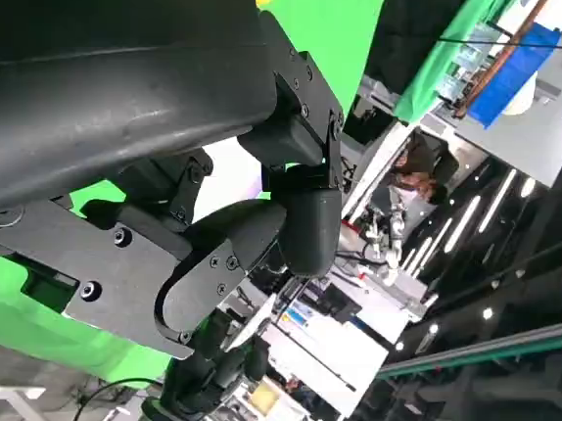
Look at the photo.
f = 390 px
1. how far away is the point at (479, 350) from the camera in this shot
3.53 metres
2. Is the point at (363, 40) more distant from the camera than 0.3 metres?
yes
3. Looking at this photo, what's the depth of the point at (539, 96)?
1.36 metres
